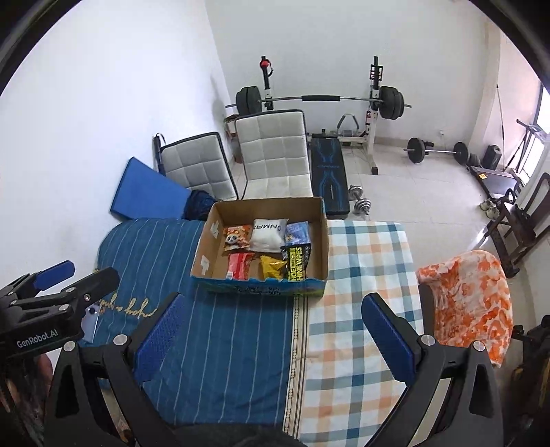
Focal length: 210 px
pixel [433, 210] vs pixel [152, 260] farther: Pixel [433, 210].
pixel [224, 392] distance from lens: 0.419 m.
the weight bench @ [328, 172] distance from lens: 1.703 m.
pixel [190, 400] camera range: 0.405 m.
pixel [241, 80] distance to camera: 1.791 m.
